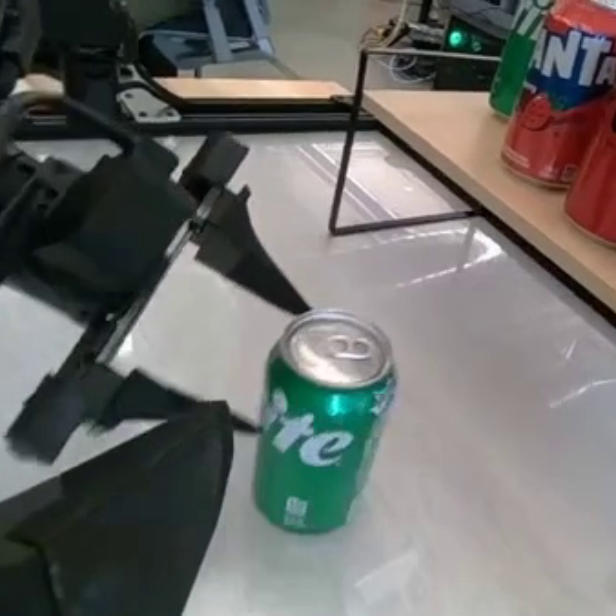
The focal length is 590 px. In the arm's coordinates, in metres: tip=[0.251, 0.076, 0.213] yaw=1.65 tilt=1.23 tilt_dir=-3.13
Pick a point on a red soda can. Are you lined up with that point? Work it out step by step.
Red soda can: at (573, 73)
Where the gripper would land if it went straight down: below the picture
Error right in the picture ≈ 0.107 m
Error up in the picture ≈ 0.325 m
Picture right, in the arm's axes = (cos(yaw), sin(yaw)) = (cos(1.65), sin(1.65)) = (-0.079, 0.997)
Picture up, in the arm's axes = (-sin(yaw), cos(yaw)) = (-0.997, -0.079)
Move = error right × picture right + error up × picture up = 0.107 × (-0.079, 0.997) + 0.325 × (-0.997, -0.079) = (-0.332, 0.081) m
New position = tip + move = (0.251, 0.076) + (-0.332, 0.081) = (-0.081, 0.157) m
Distance to move = √((-0.332)² + 0.081²) = 0.342 m
Lined up (within 0.02 m)? 0.342 ≥ 0.02, so no
